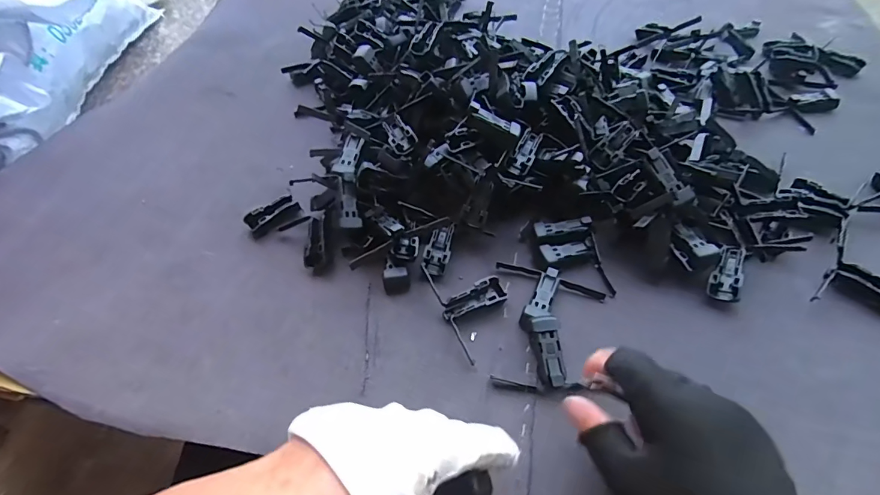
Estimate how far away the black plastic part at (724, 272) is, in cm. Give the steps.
Edge pixels: (733, 246), (721, 301)
Physical size ≈ 4.3 cm
Size in pixels = √((733 − 721)² + (301 − 246)²) = 56 px
Focal length ≈ 440 px
Depth = focal length × physical size ÷ size in pixels = 440 × 4.3 ÷ 56 = 33.8 cm
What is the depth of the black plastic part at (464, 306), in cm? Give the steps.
Edge pixels: (420, 265), (475, 363)
Physical size ≈ 8.5 cm
Size in pixels = √((475 − 420)² + (363 − 265)²) = 112 px
Depth = focal length × physical size ÷ size in pixels = 440 × 8.5 ÷ 112 = 33.4 cm
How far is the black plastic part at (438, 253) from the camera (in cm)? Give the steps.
Edge pixels: (451, 223), (436, 277)
Physical size ≈ 4.5 cm
Size in pixels = √((451 − 436)² + (277 − 223)²) = 56 px
Depth = focal length × physical size ÷ size in pixels = 440 × 4.5 ÷ 56 = 35.4 cm
